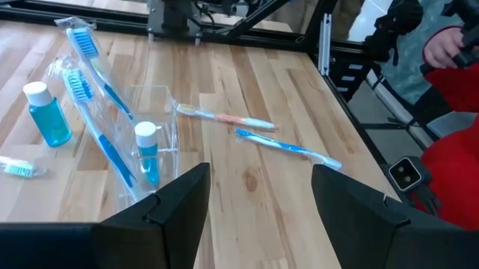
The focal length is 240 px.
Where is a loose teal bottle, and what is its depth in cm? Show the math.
Pixel: (45, 112)
Edge pixels: (32, 82), (61, 145)
Apparent span = sqrt((61 - 32)^2 + (145 - 82)^2) = 69 px
Real span ≈ 9.2 cm
Distance from the camera = focal length * real span / apparent span = 240 * 9.2 / 69 = 32.0 cm
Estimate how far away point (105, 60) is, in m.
0.482
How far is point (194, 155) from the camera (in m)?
0.373
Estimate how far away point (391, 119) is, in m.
2.116
